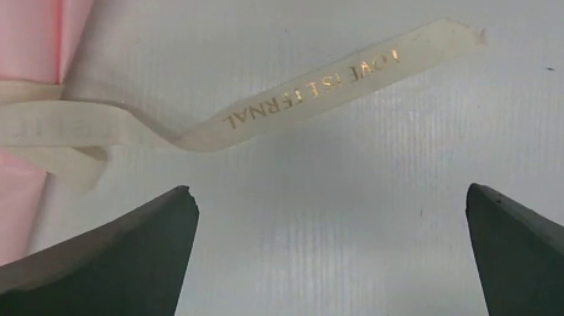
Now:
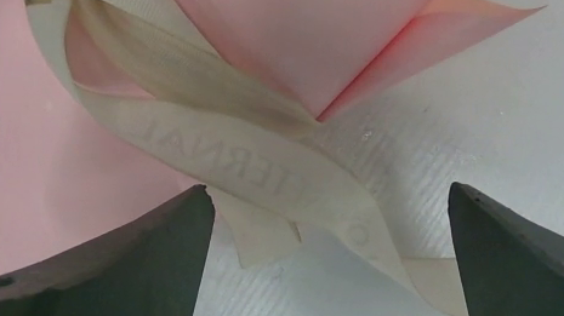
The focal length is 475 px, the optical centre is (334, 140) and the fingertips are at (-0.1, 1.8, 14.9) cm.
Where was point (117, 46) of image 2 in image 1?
out of view
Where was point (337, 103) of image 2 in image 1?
[59, 67]
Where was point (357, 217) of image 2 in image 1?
[124, 126]
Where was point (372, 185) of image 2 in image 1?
[119, 102]
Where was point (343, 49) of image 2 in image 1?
[31, 35]
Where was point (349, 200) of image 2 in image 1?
[112, 118]
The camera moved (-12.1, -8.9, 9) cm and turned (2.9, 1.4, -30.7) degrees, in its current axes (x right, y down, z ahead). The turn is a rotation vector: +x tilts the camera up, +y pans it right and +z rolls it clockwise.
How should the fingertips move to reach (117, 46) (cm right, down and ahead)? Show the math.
In image 1: out of view, so can't triangulate
Depth by eye ≈ 14.3 cm
Right of the camera = (x - centre x) * depth / focal length = (117 - 334) * 14.3 / 475 = -6.5 cm
Down from the camera = (y - centre y) * depth / focal length = (46 - 140) * 14.3 / 475 = -2.8 cm
Offset = (right, down, depth) - fingertips = (-6.5, -2.8, 14.3) - (-0.1, 1.8, 14.9) = (-6.4, -4.6, -0.6) cm
Is that point where the fingertips would close? no
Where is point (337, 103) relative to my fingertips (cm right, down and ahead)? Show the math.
In image 1: (59, 67)
Lens distortion: small
Without the rotation = (59, 67) rotated by (-2.9, -1.4, 30.7) degrees = (118, -43)
Disparity in x = 118 - 337 = -219 px
Pixels from centre = 118 - 334 = -216 px
Depth = (focal length * move right - pixels from centre * move ahead) / disparity = (475 * (-12.1) - (-216) * 9) / (-219) = (-5747.5 - (-1944)) / (-219) = -3803.5 / (-219) = 17.4 cm
Right of the camera = (x - centre x) * depth / focal length = (337 - 334) * 17.4 / 475 = 0.1 cm
Down from the camera = (y - centre y) * depth / focal length = (103 - 140) * 17.4 / 475 = -1.4 cm
Offset = (right, down, depth) - fingertips = (0.1, -1.4, 17.4) - (-0.1, 1.8, 14.9) = (0.2, -3.2, 2.5) cm
Is that point where the fingertips would close? no
